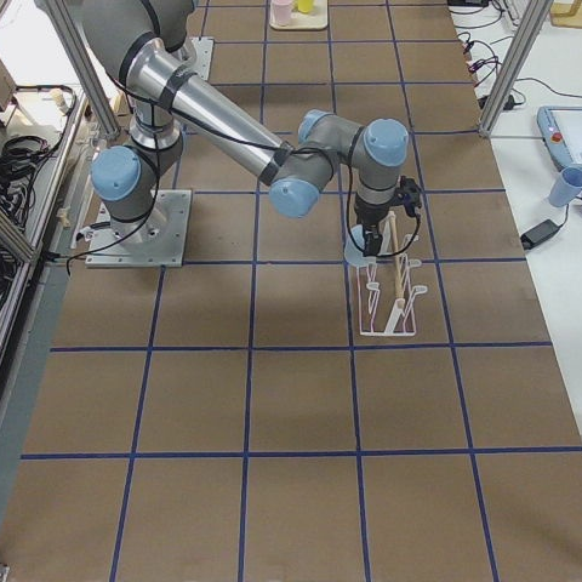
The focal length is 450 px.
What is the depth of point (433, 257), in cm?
118.4
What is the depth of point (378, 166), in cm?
77.6
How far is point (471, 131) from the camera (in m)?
1.407
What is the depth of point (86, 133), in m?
2.534
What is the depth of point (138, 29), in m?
0.682
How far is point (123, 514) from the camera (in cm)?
89.2
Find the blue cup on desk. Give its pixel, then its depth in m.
(570, 181), 1.312 m
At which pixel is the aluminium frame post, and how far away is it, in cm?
(531, 27), 110.2 cm
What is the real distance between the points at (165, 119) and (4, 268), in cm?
136.6
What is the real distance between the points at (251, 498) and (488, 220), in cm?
94.0
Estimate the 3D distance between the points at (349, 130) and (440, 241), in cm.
54.4
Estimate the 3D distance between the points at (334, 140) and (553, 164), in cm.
100.6
